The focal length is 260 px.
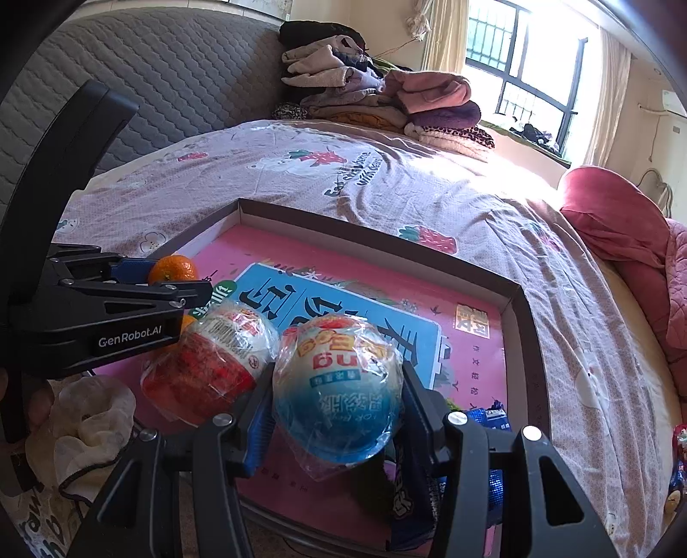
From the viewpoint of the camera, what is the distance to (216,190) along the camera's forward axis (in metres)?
0.317

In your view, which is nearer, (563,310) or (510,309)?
(510,309)

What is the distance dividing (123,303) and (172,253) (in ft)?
0.433

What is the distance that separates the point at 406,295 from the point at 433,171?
39.7 cm

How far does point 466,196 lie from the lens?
408 mm

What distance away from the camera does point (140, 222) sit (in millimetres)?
247

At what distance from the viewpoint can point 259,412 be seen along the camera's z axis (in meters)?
0.081

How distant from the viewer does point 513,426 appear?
13.1 centimetres

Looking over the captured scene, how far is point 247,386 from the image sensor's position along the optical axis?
0.103 m

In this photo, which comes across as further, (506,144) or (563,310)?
(506,144)

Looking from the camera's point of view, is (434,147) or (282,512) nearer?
(282,512)

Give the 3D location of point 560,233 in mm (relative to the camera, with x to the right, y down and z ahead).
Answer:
(442, -135, 381)

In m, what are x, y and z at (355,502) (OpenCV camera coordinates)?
(0.007, 0.098, 0.100)

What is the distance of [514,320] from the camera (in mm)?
194

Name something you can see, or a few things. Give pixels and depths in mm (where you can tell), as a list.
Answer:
- white plastic bag (86, 420)
- box (515, 300): 202 mm
- blue snack packet (408, 493): 79 mm
- grey padded headboard (150, 85)

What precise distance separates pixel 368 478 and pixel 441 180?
50.2 centimetres

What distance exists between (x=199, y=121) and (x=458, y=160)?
33.20 inches

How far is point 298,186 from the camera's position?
1.132 feet
